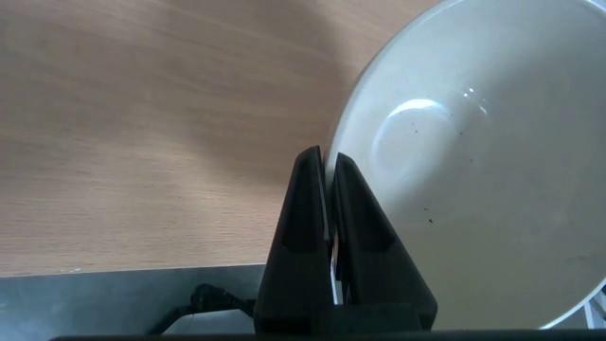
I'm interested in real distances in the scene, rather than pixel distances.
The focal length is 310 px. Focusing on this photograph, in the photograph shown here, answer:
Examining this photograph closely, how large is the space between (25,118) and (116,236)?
2.51 inches

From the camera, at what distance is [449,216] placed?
0.166m

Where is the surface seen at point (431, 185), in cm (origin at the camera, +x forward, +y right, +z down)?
(16.7, 7.0, 0.6)

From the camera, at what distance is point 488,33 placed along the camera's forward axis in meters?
0.128

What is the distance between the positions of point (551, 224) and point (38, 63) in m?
0.254

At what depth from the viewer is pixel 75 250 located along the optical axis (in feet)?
0.445

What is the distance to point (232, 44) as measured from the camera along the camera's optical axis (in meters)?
0.176

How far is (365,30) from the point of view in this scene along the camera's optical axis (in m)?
0.227

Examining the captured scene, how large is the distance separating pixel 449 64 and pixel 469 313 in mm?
116

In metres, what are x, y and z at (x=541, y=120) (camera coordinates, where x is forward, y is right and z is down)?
(0.150, 0.118, -0.026)

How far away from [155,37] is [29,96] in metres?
0.063

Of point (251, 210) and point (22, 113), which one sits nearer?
point (22, 113)

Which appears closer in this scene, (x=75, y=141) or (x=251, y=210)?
(x=75, y=141)

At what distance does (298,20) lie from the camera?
19.9 cm

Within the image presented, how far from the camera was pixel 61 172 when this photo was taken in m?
0.136

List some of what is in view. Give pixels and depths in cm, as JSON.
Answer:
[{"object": "bowl", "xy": [492, 162], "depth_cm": 16.2}]

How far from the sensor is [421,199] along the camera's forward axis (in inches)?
6.58
